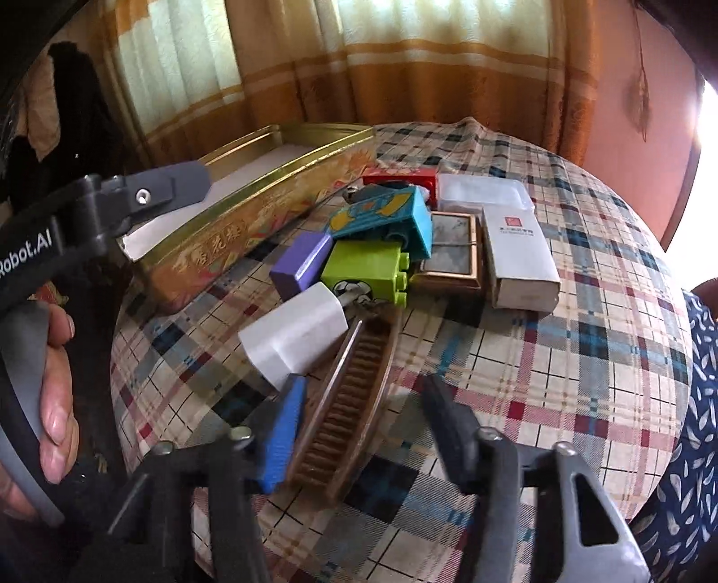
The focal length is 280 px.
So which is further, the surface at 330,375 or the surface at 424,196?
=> The surface at 424,196
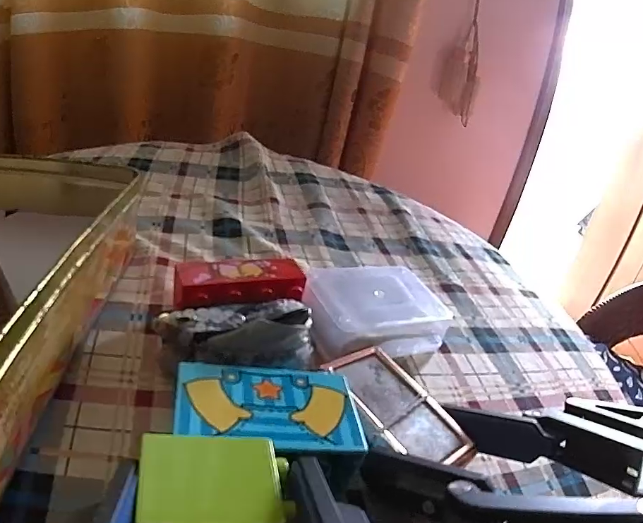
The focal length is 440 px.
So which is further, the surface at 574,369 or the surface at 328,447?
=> The surface at 574,369
